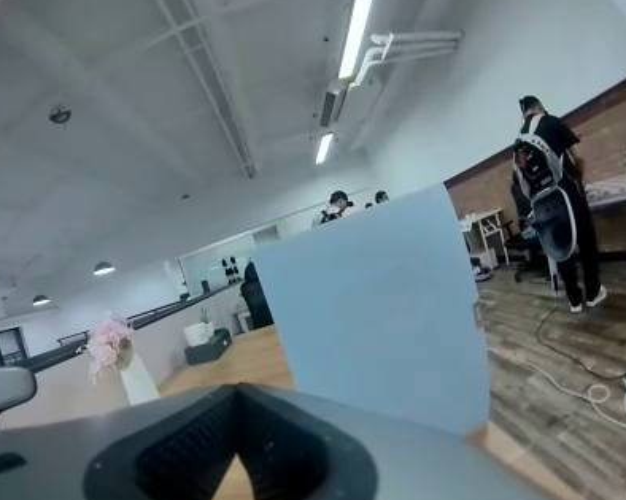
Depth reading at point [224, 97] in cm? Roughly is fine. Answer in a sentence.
The depth is 295 cm.
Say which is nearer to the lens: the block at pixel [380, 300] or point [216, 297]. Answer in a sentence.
That's the block at pixel [380, 300].
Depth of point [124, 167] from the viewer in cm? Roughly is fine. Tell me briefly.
322 cm or so.
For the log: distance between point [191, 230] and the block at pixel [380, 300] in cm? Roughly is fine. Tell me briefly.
About 588 cm.
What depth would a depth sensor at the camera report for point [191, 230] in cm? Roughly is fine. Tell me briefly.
529 cm.
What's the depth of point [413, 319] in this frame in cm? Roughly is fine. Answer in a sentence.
I'd estimate 26 cm.
